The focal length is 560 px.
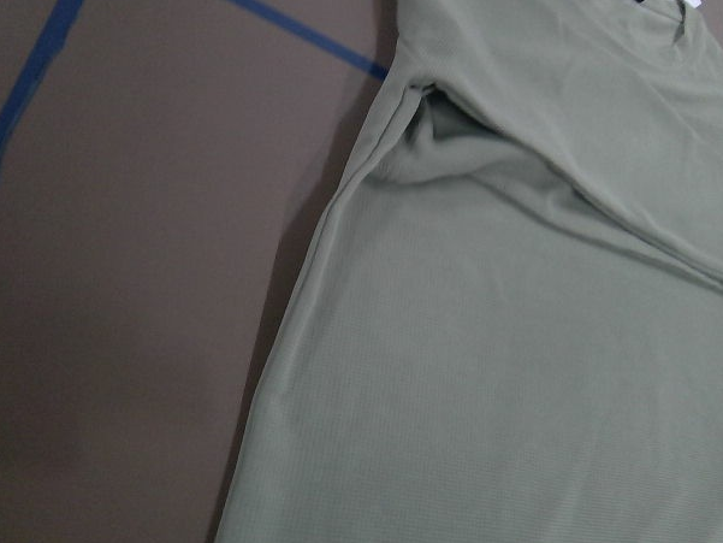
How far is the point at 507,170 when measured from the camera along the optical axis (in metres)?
0.350

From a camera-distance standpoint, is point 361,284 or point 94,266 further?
point 361,284

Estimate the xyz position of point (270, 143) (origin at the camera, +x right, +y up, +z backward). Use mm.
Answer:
(-46, 64, -282)

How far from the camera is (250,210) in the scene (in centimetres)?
26.7

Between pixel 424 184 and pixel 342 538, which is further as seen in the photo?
pixel 424 184

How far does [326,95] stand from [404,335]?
13.8cm

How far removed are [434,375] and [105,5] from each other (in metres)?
0.240

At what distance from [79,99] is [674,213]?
422 mm

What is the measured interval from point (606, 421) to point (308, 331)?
0.207 m

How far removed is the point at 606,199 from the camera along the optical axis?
39.0cm

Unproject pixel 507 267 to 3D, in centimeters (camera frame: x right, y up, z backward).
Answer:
(8.9, 0.2, -34.1)

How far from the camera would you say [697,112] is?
1.690ft

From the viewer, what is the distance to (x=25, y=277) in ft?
0.698

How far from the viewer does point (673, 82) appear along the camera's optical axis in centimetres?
50.4

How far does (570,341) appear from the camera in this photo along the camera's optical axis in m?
0.351

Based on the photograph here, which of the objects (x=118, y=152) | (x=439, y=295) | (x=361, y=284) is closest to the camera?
(x=118, y=152)

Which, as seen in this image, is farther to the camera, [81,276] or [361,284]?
[361,284]

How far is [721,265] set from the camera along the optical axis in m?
0.447

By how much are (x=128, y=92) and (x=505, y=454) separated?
0.857ft

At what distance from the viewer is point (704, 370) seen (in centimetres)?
41.4

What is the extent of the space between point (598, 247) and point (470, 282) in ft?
0.406

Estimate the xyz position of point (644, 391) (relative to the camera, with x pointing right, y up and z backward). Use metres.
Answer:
(0.189, -0.080, -0.373)

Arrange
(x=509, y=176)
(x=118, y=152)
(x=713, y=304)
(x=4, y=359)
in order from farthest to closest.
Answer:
(x=713, y=304) → (x=509, y=176) → (x=118, y=152) → (x=4, y=359)
